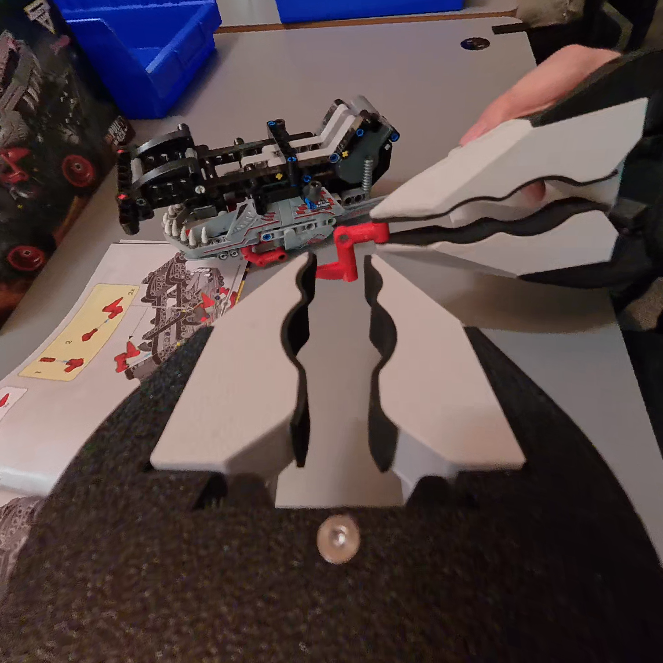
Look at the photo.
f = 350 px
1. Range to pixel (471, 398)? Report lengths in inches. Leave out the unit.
3.0
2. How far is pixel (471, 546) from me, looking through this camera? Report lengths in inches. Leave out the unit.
2.1
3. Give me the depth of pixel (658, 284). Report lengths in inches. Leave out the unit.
35.1
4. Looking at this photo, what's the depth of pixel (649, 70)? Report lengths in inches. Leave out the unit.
4.2
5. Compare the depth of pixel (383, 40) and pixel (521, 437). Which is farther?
pixel (383, 40)
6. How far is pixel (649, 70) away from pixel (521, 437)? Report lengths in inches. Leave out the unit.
5.3
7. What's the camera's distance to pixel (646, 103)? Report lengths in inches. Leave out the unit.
4.4
